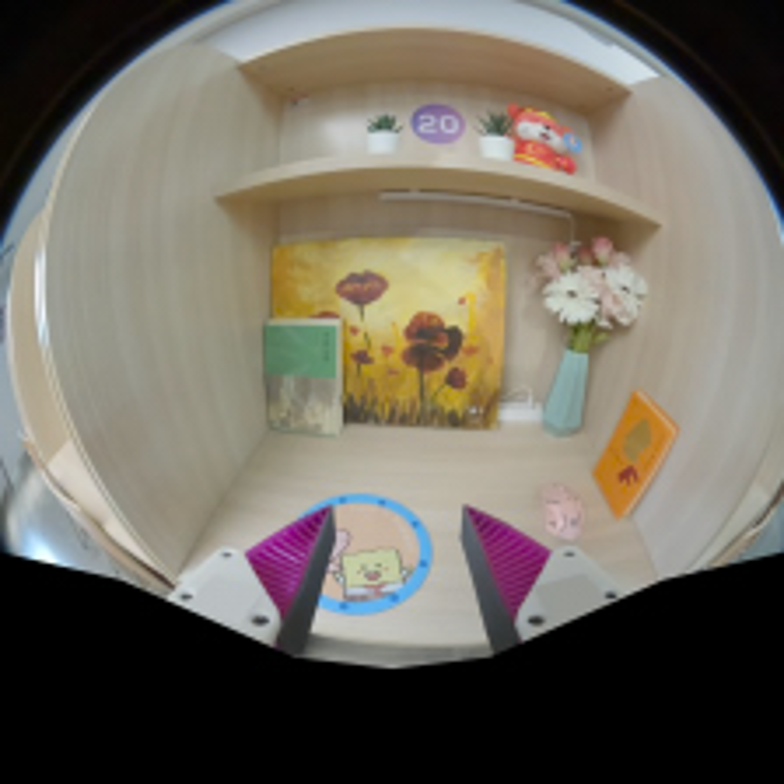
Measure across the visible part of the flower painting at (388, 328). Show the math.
True span ≈ 38.2 cm
Opposite edges: (388, 239), (388, 421)
Span in pixels = 421 - 239 = 182 px
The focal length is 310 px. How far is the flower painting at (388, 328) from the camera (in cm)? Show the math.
Depth = focal length · true span / span in pixels = 310 · 38.2 / 182 = 65.1 cm
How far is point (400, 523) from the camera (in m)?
0.44
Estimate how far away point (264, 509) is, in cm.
45.5
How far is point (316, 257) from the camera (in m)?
0.58
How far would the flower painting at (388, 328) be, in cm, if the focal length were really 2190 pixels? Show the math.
Depth = focal length · true span / span in pixels = 2190 · 38.2 / 182 = 459.7 cm
